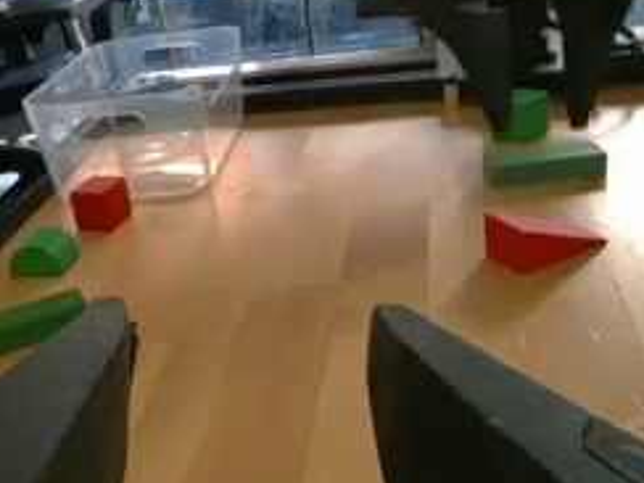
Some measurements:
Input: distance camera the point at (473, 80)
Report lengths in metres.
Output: The depth is 0.488 m.
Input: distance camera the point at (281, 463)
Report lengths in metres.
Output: The depth is 0.360 m.
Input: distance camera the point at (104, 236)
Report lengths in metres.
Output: The depth is 0.577 m.
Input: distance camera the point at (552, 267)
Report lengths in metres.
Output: The depth is 0.487 m.
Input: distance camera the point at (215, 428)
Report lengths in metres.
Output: The depth is 0.382 m.
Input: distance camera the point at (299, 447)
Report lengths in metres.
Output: The depth is 0.368 m.
